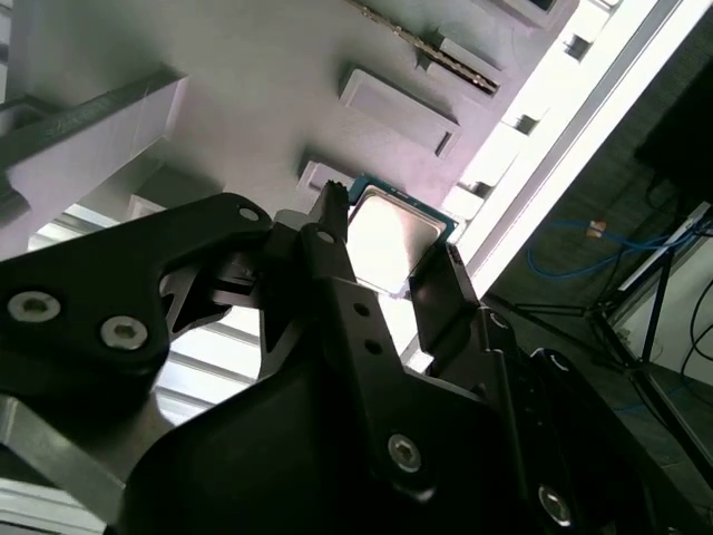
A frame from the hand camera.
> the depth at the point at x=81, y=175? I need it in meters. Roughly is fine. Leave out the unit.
0.14
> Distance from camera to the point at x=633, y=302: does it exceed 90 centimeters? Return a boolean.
True
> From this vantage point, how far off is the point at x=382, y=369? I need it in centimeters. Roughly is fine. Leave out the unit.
8
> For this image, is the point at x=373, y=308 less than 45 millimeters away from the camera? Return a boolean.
False
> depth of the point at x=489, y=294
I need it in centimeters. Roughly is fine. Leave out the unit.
127
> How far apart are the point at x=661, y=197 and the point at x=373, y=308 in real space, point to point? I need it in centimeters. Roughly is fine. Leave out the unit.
134
